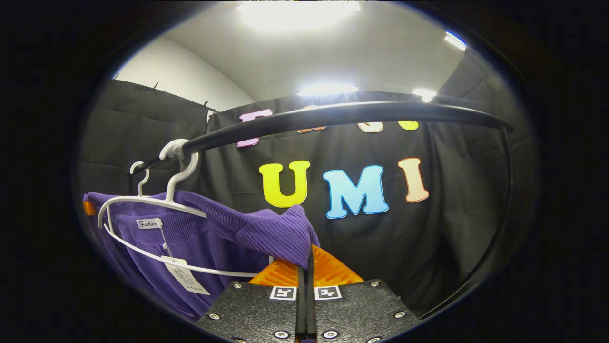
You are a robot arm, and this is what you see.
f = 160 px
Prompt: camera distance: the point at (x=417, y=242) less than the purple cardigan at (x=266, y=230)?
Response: nope

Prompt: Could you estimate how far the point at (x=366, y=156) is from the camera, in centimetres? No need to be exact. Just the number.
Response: 90

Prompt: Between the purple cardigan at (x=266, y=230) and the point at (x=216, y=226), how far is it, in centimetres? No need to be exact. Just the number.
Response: 6

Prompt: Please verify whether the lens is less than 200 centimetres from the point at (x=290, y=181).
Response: yep

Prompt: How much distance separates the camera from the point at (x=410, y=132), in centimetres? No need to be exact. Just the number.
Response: 87

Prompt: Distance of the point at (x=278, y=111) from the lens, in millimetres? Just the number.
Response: 1087

